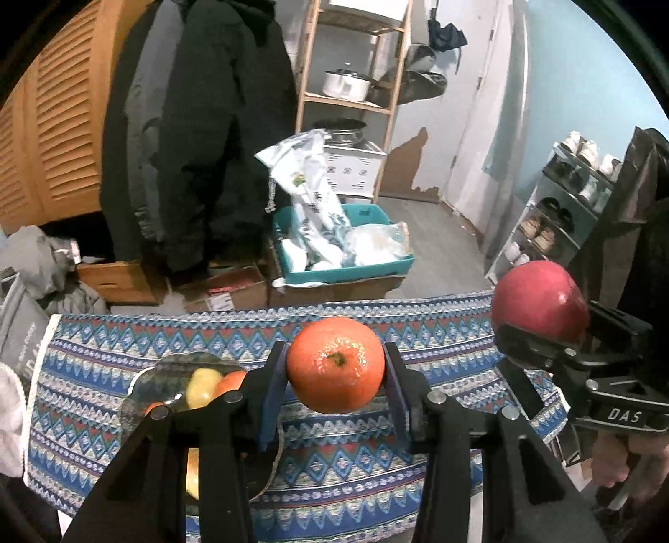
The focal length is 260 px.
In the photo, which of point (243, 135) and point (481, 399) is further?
point (243, 135)

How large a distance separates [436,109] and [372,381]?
1.85 m

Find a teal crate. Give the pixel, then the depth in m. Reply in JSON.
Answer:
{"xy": [343, 267], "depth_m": 0.659}

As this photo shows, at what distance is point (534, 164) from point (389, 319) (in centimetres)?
144.8

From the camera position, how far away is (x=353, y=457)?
294 millimetres

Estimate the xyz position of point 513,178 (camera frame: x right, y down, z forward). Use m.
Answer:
(1.106, -0.637, 1.191)

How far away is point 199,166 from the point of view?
16.98 inches

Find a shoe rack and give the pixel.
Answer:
(555, 217)

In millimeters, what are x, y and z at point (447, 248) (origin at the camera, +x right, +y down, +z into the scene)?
(697, -205, 1449)

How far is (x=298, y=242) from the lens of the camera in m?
0.66

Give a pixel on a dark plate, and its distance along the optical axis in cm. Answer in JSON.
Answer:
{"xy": [167, 374], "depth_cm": 32.3}

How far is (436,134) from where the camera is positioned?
147.8cm

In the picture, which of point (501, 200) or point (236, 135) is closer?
point (236, 135)

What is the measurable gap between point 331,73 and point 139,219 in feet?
2.29

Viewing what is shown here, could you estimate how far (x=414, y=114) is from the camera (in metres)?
1.35

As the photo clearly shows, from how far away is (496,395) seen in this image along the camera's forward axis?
1.324ft

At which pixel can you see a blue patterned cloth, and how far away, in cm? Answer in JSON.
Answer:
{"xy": [418, 334], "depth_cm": 48.2}

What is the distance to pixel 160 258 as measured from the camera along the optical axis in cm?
76.8

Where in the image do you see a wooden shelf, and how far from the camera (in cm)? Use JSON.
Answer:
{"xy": [347, 103], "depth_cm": 63.4}

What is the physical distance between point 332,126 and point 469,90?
131.0 centimetres

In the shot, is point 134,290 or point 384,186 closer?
point 134,290

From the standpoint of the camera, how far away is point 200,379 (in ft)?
0.99
